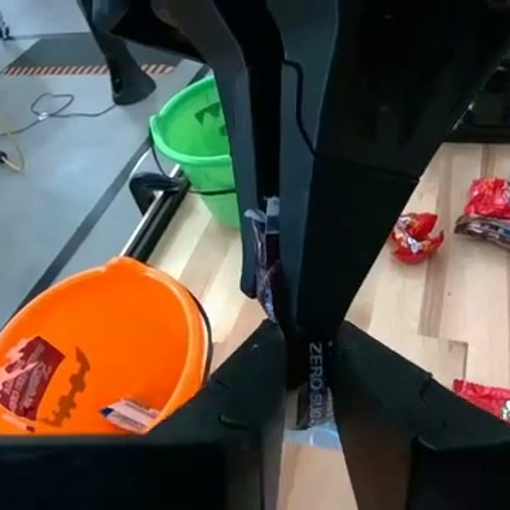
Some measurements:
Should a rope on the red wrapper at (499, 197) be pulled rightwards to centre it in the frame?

no

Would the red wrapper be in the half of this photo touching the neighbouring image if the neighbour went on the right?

yes

